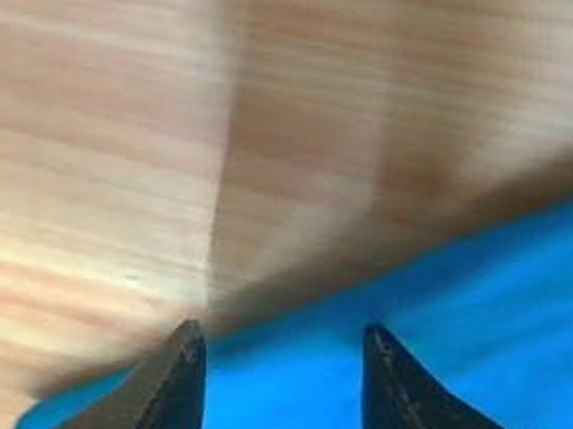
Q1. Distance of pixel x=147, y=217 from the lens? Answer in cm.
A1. Pixel x=147, y=217 sits about 14.2 cm away.

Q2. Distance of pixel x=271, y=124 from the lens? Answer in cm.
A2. Pixel x=271, y=124 sits about 12.3 cm away.

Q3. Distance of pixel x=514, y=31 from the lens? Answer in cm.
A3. Pixel x=514, y=31 sits about 10.5 cm away.

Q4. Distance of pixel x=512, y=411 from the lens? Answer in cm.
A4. Pixel x=512, y=411 sits about 16.1 cm away.

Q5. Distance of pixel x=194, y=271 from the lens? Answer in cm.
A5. Pixel x=194, y=271 sits about 15.1 cm away.

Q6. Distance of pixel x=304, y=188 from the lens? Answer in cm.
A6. Pixel x=304, y=188 sits about 13.1 cm away.

